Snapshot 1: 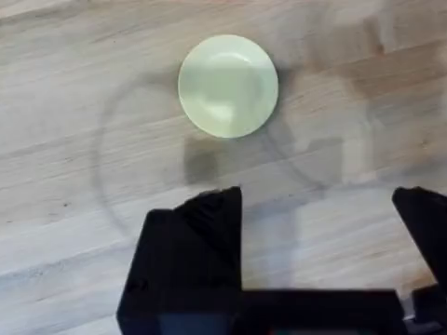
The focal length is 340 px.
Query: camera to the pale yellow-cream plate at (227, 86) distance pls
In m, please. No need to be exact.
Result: Approximately 0.39 metres.
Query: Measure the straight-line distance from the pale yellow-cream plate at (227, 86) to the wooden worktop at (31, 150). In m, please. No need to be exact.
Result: Roughly 0.24 metres.
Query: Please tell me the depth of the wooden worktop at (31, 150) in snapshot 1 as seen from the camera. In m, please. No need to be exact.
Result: That's 0.40 metres.
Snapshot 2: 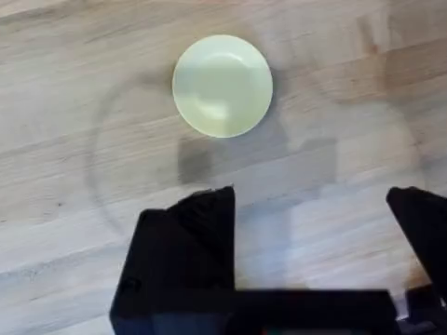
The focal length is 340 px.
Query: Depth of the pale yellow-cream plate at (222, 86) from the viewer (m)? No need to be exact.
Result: Close to 0.39 metres.
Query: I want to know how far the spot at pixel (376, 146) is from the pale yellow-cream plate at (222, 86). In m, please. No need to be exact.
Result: ~0.21 metres
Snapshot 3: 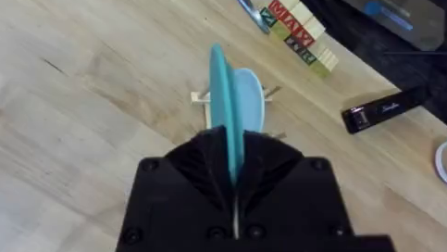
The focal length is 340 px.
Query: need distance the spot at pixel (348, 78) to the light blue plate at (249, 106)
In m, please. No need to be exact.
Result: Roughly 0.26 metres in a straight line.
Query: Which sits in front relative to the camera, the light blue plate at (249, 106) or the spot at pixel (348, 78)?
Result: The light blue plate at (249, 106), by the look of it.
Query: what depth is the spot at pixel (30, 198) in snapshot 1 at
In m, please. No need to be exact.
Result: Looks like 0.41 metres.
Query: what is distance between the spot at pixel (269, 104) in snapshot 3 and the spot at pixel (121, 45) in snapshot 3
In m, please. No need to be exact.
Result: Around 0.23 metres, point to point.
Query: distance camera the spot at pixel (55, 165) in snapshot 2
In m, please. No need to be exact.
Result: Roughly 0.40 metres.
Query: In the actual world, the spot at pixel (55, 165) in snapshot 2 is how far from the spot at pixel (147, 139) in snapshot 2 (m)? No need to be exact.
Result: About 0.11 metres apart.
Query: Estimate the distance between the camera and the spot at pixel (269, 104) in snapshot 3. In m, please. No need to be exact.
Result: I'd estimate 0.53 metres.
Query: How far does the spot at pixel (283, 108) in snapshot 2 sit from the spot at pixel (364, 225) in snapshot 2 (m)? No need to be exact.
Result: Best guess: 0.19 metres.
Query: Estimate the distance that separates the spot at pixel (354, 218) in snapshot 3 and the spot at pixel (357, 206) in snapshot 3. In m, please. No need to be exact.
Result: Somewhere around 0.02 metres.
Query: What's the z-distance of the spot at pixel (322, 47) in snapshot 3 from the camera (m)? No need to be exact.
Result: Roughly 0.55 metres from the viewpoint.
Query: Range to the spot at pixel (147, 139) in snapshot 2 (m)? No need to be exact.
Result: I'd estimate 0.40 metres.
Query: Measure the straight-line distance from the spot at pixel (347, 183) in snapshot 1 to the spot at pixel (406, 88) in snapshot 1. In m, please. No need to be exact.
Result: About 0.14 metres.
